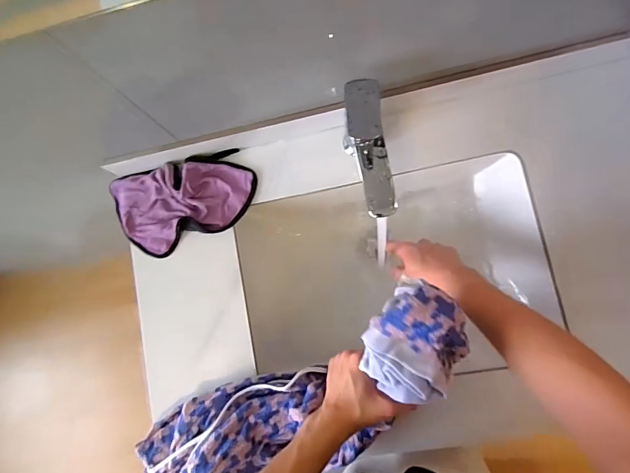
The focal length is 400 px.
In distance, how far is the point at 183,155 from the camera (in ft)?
2.052

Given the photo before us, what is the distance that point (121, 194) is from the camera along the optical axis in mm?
638

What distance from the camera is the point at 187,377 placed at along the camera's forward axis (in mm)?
618

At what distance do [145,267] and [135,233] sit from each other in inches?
2.37

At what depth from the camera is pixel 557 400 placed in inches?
15.82

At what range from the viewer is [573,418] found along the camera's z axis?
15.10 inches

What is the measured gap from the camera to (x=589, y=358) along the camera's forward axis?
392mm

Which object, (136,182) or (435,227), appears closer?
(136,182)

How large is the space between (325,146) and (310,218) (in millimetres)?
125

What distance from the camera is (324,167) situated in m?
0.666

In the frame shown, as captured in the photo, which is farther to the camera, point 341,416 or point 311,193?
point 311,193

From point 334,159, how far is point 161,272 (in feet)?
1.113

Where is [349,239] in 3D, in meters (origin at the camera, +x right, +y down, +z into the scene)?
(0.058, 0.005, 0.700)

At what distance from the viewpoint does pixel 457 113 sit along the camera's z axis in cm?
61.7

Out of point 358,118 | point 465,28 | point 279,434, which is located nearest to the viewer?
point 358,118

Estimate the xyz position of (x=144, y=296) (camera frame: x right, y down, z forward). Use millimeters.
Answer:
(-277, 98, 626)

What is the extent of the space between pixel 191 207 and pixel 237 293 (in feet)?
0.509

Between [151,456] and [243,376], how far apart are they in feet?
0.561

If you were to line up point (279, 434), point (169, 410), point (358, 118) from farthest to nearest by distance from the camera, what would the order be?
1. point (169, 410)
2. point (279, 434)
3. point (358, 118)

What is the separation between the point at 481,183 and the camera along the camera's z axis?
664 millimetres

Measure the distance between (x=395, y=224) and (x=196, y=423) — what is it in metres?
0.450

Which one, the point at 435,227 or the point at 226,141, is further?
the point at 435,227

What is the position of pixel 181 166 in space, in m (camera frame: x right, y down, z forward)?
(-0.215, -0.112, 0.622)
